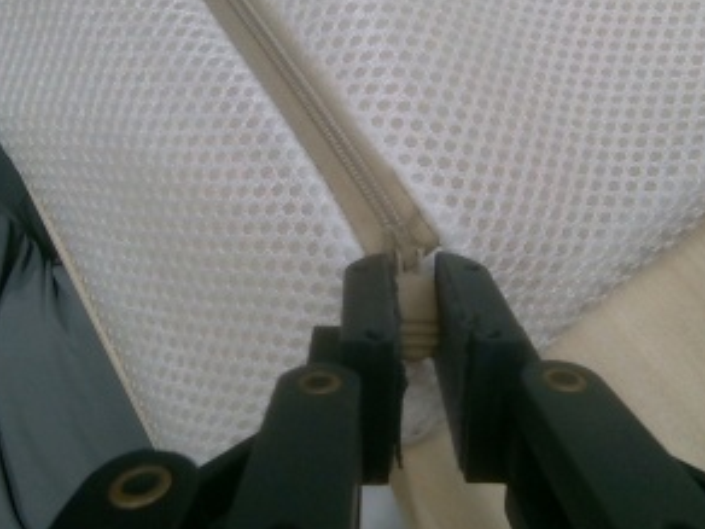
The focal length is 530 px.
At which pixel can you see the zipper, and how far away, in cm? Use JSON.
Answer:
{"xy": [300, 90], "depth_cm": 11.9}

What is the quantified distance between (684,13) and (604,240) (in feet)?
0.21

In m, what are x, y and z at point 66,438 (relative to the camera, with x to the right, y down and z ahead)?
(-0.110, 0.067, 0.203)

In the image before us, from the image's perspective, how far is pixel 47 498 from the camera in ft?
0.66

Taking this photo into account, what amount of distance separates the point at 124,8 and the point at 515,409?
0.467ft

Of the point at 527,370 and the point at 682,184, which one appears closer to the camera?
the point at 527,370

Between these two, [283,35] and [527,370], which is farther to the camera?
[283,35]

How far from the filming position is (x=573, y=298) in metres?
0.11

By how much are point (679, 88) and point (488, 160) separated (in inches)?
1.94

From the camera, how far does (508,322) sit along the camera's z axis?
7.7 cm

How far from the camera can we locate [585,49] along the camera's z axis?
12.5 centimetres

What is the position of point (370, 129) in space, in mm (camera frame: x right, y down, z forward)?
(4, -29, 112)

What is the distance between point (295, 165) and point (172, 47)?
0.05m

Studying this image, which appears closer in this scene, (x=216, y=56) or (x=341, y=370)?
(x=341, y=370)

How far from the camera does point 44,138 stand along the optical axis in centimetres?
14.7

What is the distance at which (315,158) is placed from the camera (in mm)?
109

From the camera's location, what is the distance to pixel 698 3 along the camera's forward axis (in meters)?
0.12

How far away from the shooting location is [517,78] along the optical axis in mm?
120
